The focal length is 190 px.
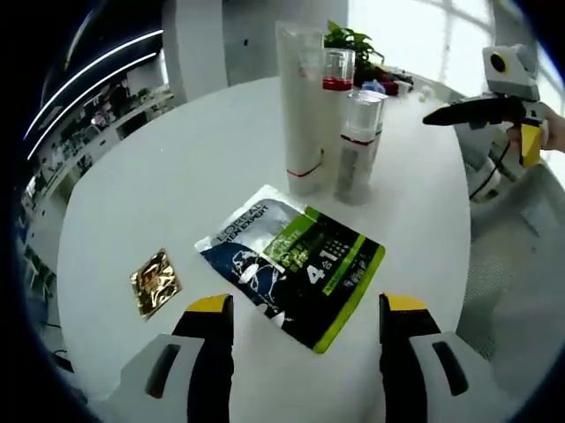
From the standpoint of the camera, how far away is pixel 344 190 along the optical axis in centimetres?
20.2

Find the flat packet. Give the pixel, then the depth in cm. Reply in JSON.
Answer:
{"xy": [296, 262], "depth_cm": 16.5}

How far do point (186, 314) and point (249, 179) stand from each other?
202mm

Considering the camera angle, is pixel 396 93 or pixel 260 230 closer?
pixel 260 230

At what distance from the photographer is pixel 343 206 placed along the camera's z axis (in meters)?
0.214

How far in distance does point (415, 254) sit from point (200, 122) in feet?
1.938

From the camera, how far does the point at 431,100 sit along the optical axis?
2.951 feet

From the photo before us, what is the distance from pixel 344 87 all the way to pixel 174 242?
25.6 centimetres

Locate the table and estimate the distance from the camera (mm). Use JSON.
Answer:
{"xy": [158, 176], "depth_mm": 270}

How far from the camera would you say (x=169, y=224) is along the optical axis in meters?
0.198

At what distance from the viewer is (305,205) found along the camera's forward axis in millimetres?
210

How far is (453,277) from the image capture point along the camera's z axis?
14.8 cm

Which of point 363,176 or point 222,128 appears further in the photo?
point 222,128

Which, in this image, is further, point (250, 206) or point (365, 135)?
point (250, 206)

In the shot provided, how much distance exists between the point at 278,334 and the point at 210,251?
0.105 m

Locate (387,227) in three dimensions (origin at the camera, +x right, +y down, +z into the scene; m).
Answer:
(0.098, 0.012, 0.194)

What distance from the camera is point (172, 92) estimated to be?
1767 millimetres

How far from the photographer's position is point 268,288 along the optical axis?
0.490ft

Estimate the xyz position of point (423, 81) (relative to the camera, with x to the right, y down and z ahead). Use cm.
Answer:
(128.3, -142.1, 123.4)
